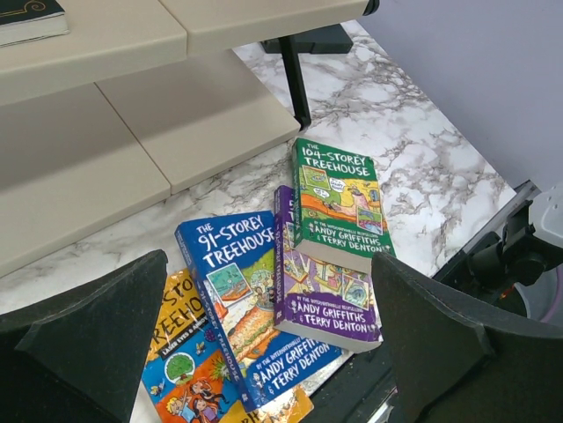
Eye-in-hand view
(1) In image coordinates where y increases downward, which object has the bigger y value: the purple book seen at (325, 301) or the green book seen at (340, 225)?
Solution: the purple book
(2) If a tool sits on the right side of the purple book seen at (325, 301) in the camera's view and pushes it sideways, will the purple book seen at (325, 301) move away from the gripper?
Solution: no
